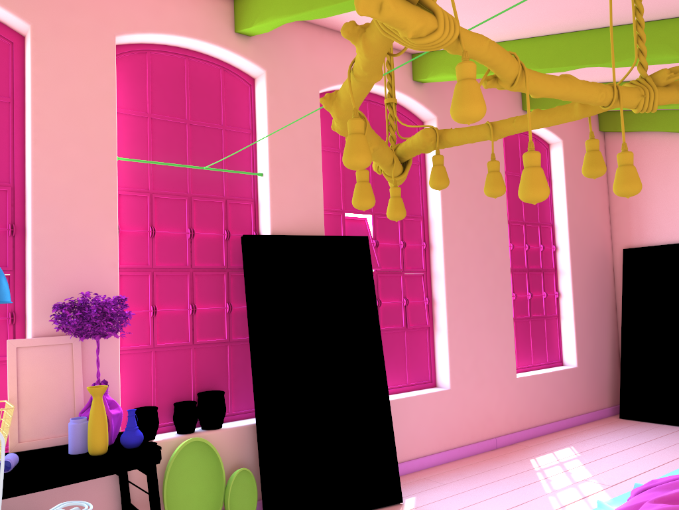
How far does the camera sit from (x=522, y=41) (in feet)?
16.2

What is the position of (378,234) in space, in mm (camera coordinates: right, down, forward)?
(385, -268, 5840)

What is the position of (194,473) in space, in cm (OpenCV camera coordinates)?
(-105, 153, 426)

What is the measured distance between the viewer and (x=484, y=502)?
4.68 meters

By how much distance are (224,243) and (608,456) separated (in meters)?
4.29

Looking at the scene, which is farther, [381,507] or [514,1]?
[381,507]

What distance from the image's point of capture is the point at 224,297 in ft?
15.7

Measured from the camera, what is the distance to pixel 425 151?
304cm

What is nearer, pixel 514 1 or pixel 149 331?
pixel 514 1

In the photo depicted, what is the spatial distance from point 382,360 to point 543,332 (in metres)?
3.27

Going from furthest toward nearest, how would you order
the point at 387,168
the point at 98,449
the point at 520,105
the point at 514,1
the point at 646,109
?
1. the point at 520,105
2. the point at 514,1
3. the point at 98,449
4. the point at 387,168
5. the point at 646,109

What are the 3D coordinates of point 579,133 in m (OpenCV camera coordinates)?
(3.20, -1.71, 7.83)

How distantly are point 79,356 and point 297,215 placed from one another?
206cm

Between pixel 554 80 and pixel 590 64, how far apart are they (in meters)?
2.71

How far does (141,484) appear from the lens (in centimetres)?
407

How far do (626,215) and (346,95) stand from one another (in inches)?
274

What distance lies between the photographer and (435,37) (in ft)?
5.34

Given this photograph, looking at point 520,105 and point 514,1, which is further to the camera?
point 520,105

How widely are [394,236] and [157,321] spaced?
257 cm

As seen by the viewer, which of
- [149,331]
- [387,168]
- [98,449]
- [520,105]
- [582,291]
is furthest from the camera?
[582,291]

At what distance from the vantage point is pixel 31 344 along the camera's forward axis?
145 inches

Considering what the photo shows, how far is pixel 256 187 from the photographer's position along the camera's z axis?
5.03 meters

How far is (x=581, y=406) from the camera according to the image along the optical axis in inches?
290
